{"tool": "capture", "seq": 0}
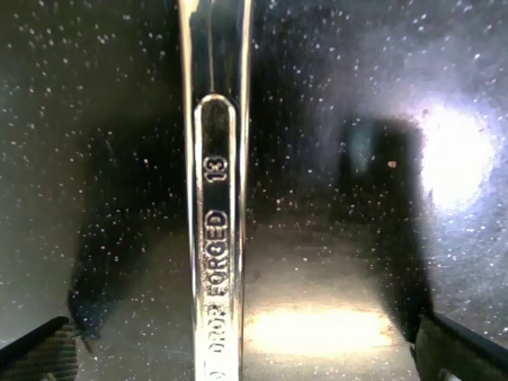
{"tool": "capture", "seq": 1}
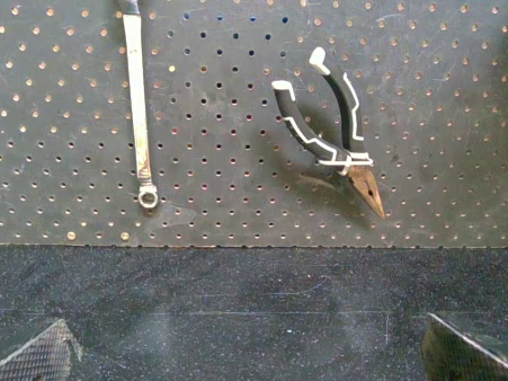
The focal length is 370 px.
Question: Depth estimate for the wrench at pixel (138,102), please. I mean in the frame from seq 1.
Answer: 30.4 centimetres

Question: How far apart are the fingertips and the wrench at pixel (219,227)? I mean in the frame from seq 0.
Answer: 3.4 centimetres

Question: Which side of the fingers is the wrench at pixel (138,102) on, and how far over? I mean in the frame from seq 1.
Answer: left 9.8 centimetres

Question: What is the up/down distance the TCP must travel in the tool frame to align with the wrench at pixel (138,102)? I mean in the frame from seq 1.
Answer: up 1.4 centimetres

